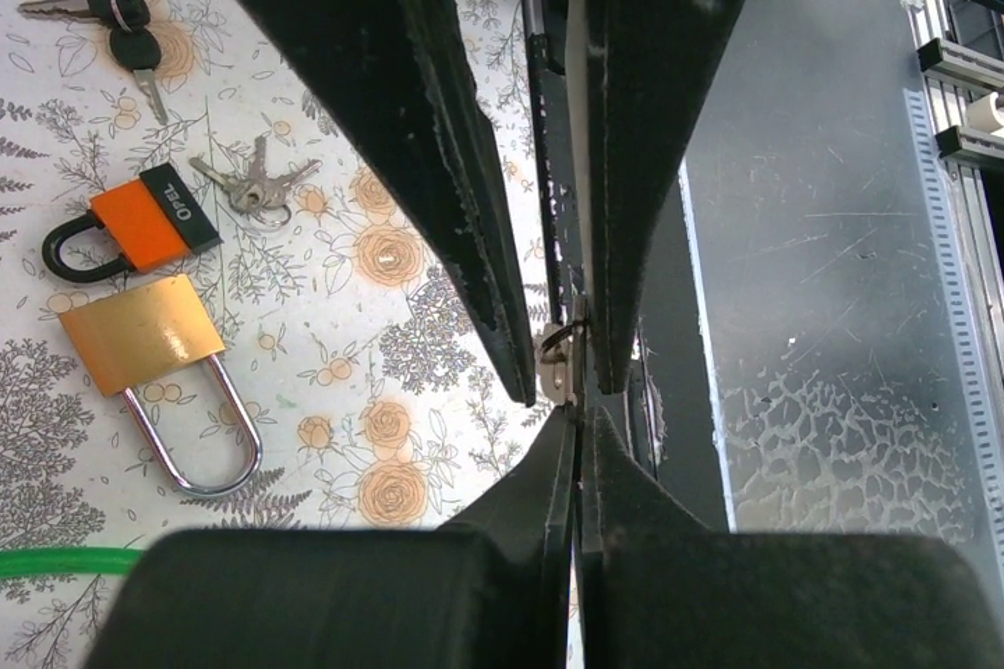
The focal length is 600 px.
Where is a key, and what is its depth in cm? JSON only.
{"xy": [133, 45], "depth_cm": 32.6}
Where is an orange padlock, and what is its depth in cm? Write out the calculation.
Position in the image: (154, 219)
Endpoints: (103, 193), (143, 271)
Apparent span = √((143 − 103)² + (271 − 193)²) = 88 px
True span ≈ 4.3 cm
Distance from the camera = focal length × true span / apparent span = 600 × 4.3 / 88 = 29.3 cm
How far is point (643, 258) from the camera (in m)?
0.092
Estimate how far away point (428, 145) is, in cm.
7.4
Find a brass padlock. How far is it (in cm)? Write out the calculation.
Position in the image: (141, 333)
Endpoints: (121, 293), (229, 492)
Apparent span = √((229 − 121)² + (492 − 293)²) = 226 px
True span ≈ 11.3 cm
Distance from the camera = focal length × true span / apparent span = 600 × 11.3 / 226 = 30.0 cm
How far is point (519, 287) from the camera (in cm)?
10.8
